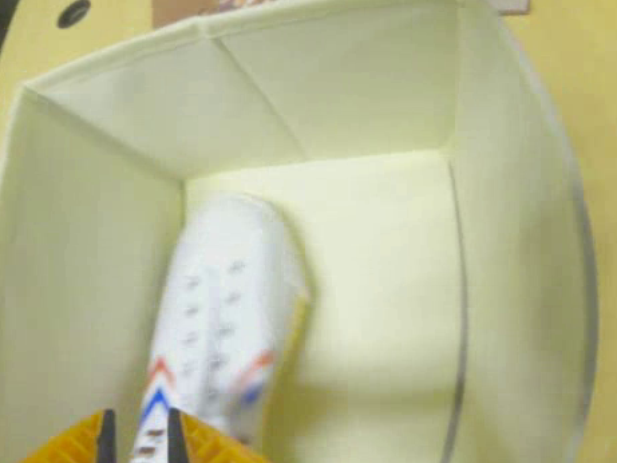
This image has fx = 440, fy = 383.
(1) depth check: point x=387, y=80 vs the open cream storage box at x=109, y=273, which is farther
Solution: The open cream storage box at x=109, y=273
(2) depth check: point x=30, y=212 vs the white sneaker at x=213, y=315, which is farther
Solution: The white sneaker at x=213, y=315
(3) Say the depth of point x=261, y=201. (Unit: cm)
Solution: Around 25.4 centimeters
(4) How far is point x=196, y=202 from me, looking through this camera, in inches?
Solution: Around 11.2 inches
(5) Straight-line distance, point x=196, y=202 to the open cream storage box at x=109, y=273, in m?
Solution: Around 0.093 meters
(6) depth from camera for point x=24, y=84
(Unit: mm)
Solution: Around 156 millimeters
